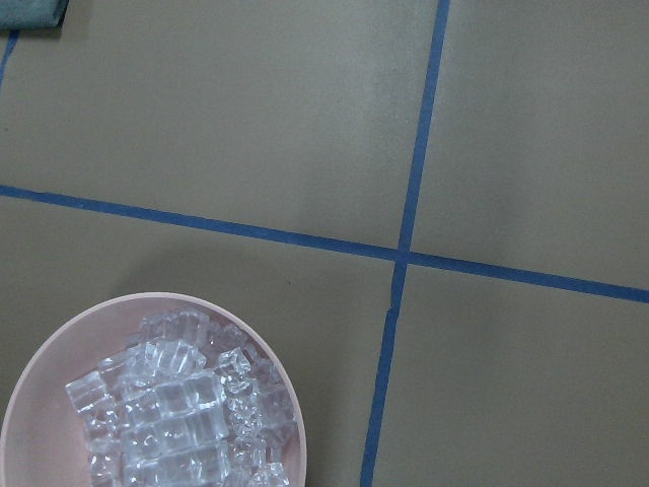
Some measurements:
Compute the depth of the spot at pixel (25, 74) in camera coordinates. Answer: 44.8 centimetres
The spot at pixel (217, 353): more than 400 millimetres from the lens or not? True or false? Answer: false
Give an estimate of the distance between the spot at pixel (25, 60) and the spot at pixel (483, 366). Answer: 50.4 centimetres
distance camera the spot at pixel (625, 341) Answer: 36.8 centimetres
